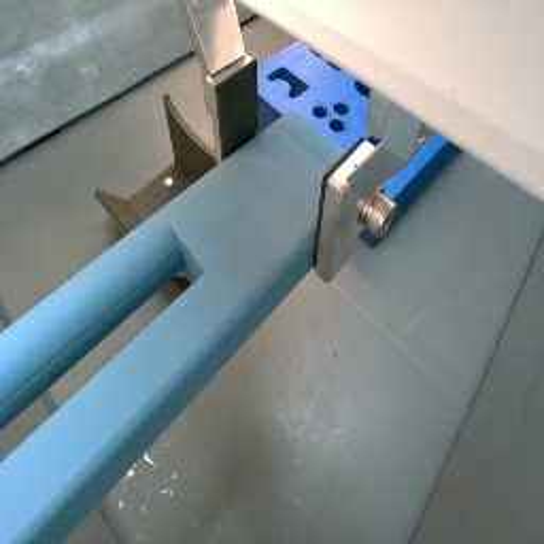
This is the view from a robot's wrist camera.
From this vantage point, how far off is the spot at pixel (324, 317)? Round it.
32 cm
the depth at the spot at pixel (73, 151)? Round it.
43 cm
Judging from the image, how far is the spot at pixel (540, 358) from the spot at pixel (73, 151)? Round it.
53 cm
